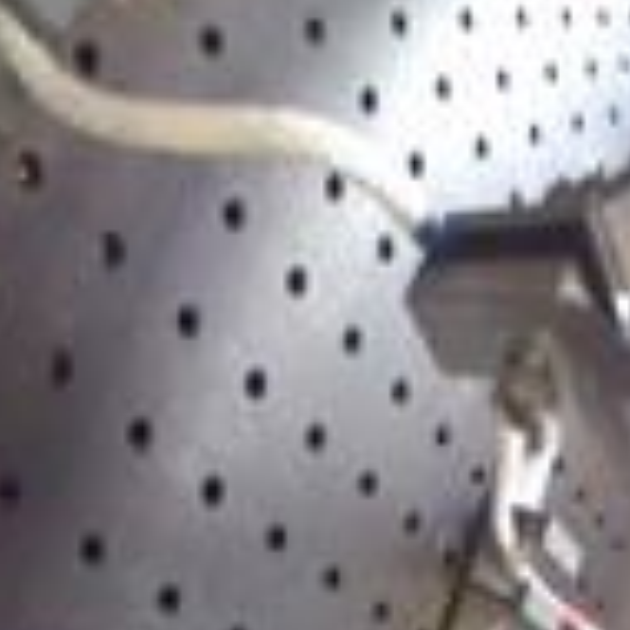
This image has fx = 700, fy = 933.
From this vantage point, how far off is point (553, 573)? 28.1 centimeters.
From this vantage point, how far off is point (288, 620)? 19.2 centimeters.
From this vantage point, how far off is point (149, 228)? 16.1 centimeters.
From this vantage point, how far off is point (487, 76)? 23.5 centimeters.
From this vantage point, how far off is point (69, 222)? 14.9 centimeters.
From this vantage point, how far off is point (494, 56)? 23.7 centimeters.
